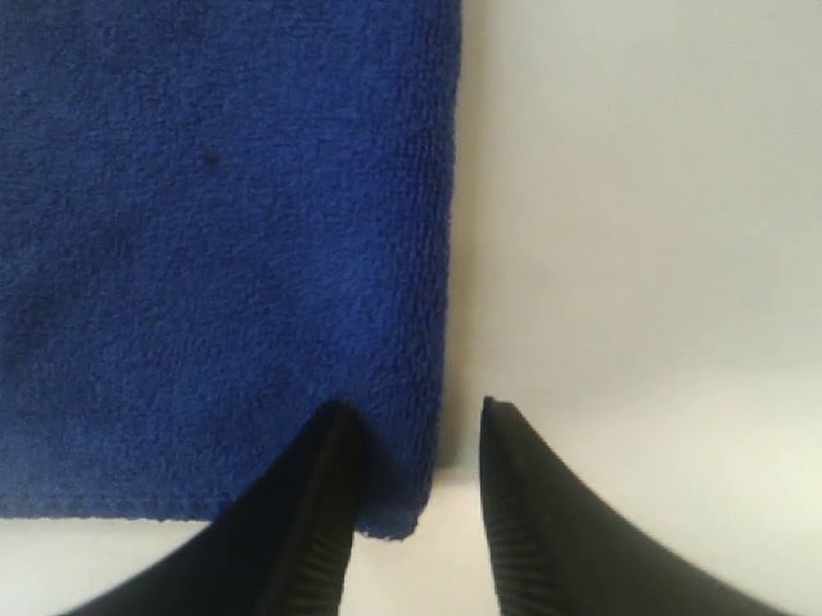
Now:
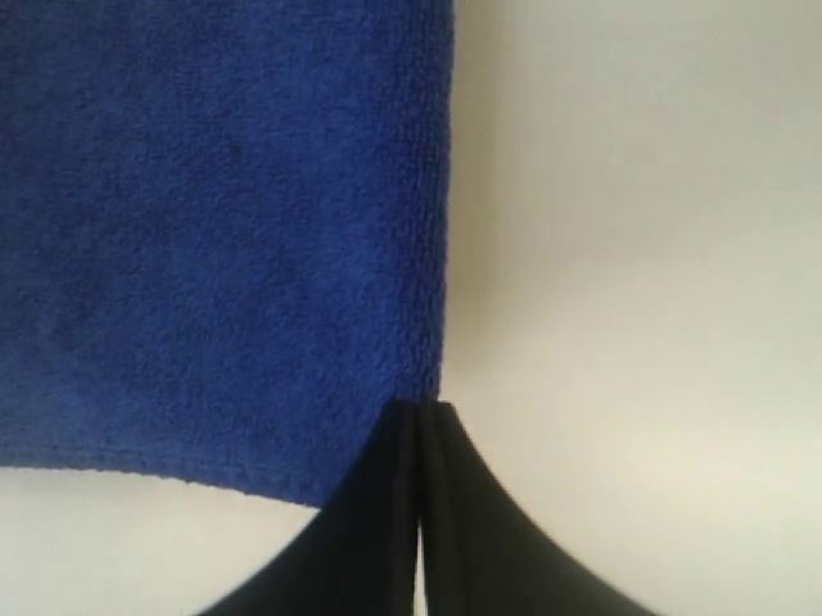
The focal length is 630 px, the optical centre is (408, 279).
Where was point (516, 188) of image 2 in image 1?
[734, 207]
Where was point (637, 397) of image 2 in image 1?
out of view
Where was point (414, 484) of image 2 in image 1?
on the gripper
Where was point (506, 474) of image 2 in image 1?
[723, 558]
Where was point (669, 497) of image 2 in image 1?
out of view
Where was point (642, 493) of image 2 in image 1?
out of view
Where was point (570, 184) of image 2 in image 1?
[804, 200]
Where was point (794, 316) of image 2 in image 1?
out of view
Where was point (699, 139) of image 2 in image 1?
out of view
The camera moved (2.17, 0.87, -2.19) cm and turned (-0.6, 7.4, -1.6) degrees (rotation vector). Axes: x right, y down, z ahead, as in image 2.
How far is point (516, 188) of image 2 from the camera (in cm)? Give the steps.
Match in image 1: (734, 207)
Lens distortion: small
Corrected for the turn = (734, 207) rotated by (0.6, -7.4, 1.6) degrees = (639, 212)
Disparity in x = 639 - 516 = 123 px
Pixels from centre = 639 - 408 = 231 px
Depth = (focal length * move right - pixels from centre * move ahead) / disparity = (630 * 2.17 - 231 * (-2.19)) / 123 = (1367.1 - (-505.89)) / 123 = 1872.99 / 123 = 15.2 cm
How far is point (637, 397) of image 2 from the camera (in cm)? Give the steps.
Match in image 1: out of view, so can't triangulate
Estimated depth ≈ 16.7 cm
